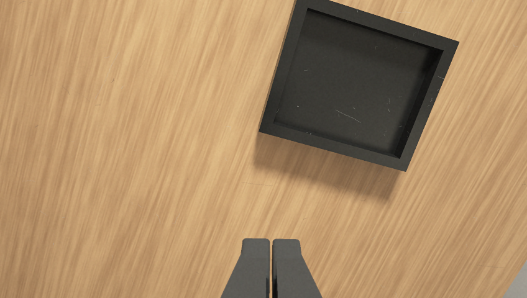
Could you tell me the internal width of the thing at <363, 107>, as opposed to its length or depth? 0.082 m
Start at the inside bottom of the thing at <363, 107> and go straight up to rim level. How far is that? 0.012 m
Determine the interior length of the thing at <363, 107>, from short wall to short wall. 0.100 m
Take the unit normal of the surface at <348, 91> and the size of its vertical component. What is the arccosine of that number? 0°
